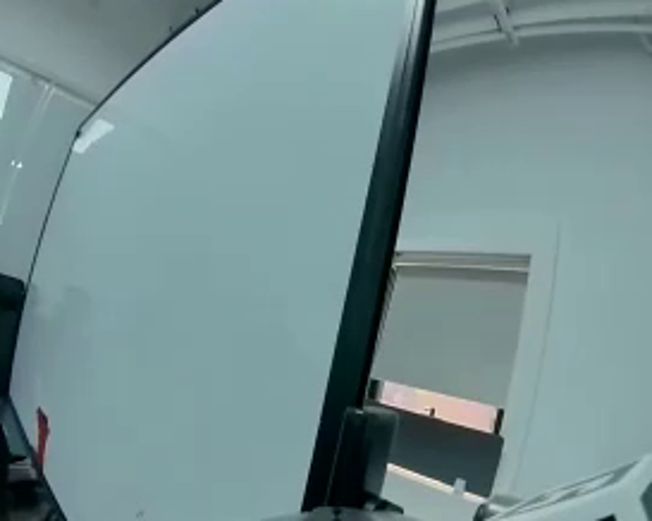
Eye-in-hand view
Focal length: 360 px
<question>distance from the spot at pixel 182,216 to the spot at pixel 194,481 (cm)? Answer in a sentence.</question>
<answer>In the real scene, the spot at pixel 182,216 and the spot at pixel 194,481 are separated by 22.7 centimetres, point to point.</answer>
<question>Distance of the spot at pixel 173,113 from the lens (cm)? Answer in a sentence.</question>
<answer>The spot at pixel 173,113 sits 48.0 centimetres from the camera.</answer>
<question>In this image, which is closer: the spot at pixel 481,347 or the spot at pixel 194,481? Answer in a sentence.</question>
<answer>Between the spot at pixel 481,347 and the spot at pixel 194,481, the one closer to the camera is the spot at pixel 194,481.</answer>
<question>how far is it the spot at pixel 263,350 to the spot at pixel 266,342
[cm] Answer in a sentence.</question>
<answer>The spot at pixel 263,350 and the spot at pixel 266,342 are 0.4 centimetres apart.</answer>
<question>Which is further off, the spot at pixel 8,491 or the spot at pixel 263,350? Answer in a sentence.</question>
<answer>Depth comparison of the spot at pixel 8,491 and the spot at pixel 263,350: the farther is the spot at pixel 8,491.</answer>
